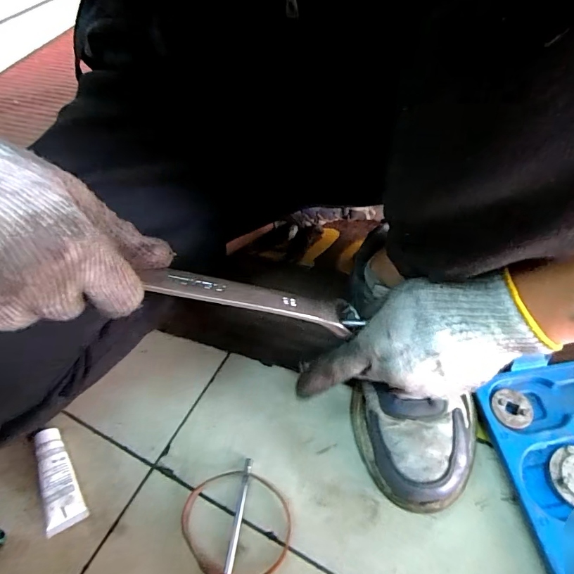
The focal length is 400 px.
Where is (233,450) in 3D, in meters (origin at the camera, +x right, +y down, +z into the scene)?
(-0.049, 0.151, 0.371)

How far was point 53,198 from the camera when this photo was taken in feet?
0.589

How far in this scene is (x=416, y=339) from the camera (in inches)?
10.28

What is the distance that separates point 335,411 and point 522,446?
162 mm

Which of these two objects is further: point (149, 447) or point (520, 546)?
point (149, 447)

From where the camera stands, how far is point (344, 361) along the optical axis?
29.1cm

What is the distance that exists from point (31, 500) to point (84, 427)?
0.068 m

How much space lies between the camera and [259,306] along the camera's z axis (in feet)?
0.865

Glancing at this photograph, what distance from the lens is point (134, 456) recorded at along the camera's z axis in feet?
1.215

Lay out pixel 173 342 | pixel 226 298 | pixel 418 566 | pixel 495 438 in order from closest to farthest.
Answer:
1. pixel 226 298
2. pixel 418 566
3. pixel 495 438
4. pixel 173 342

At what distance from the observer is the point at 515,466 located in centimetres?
33.2

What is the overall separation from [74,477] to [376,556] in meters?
0.264

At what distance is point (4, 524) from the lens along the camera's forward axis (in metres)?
0.333

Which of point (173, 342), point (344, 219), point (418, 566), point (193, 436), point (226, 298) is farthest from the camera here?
point (344, 219)

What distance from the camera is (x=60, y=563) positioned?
31.8 centimetres

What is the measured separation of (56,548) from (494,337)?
1.212 ft

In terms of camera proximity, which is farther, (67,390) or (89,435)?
(89,435)

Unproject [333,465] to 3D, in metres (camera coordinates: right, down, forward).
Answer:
(0.041, 0.159, 0.359)

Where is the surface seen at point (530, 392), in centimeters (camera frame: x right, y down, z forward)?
(22.8, 9.8, 37.6)

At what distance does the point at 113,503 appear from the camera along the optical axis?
0.347 m

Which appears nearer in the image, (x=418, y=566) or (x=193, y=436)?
(x=418, y=566)

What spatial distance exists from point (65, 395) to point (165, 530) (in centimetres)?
13.9

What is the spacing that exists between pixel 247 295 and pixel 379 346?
94mm
